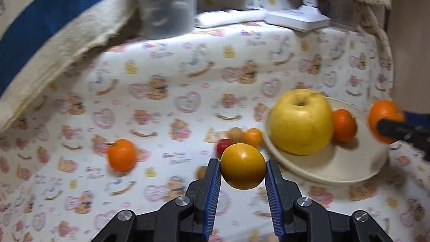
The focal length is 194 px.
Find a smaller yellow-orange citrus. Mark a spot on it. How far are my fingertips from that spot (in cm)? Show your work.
Where the fingertips would meet: at (240, 165), depth ≈ 13.1 cm
Smaller yellow-orange citrus: at (243, 165), depth ≈ 10.8 cm
Forward = object depth − fingertip depth = 10.8 − 13.1 = -2.3 cm
Right of the fingertips ≈ 0.2 cm
Down from the fingertips ≈ -0.6 cm
Total distance = √(forward² + right² + down²) = √((-2.3)² + 0.2² + (-0.6)²) = 2.4 cm
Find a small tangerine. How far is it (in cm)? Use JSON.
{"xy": [344, 124], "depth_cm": 23.9}
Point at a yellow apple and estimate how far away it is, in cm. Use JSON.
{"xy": [300, 121], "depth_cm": 20.6}
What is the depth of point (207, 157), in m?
0.253
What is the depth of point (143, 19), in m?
0.215
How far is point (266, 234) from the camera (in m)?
0.163
